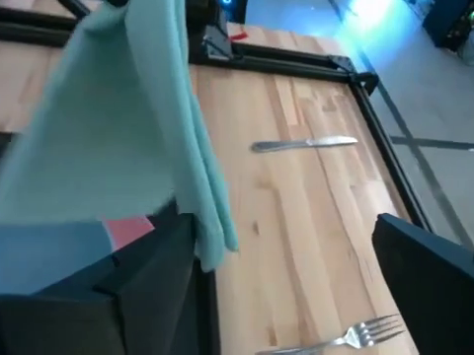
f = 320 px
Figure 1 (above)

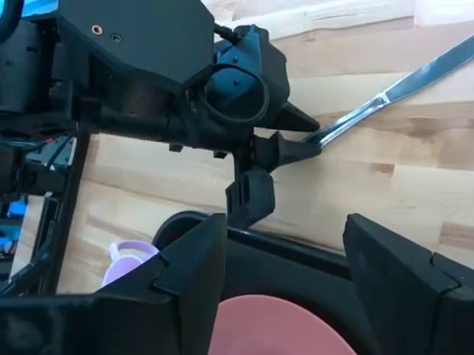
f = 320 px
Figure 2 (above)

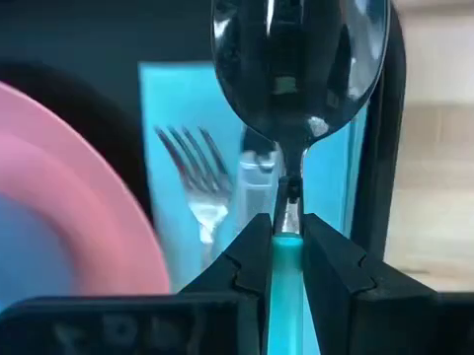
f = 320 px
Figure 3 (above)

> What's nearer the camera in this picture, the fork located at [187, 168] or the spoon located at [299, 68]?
the spoon
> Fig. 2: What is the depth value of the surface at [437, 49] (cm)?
approximately 27.4 cm
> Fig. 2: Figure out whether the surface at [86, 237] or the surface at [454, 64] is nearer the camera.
the surface at [454, 64]
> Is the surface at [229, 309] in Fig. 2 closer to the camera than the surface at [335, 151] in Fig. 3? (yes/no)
no
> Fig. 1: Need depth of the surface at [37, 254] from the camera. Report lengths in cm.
approximately 37.3 cm
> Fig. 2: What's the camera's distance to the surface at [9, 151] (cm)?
approximately 50.6 cm
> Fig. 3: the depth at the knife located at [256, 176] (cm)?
approximately 17.2 cm
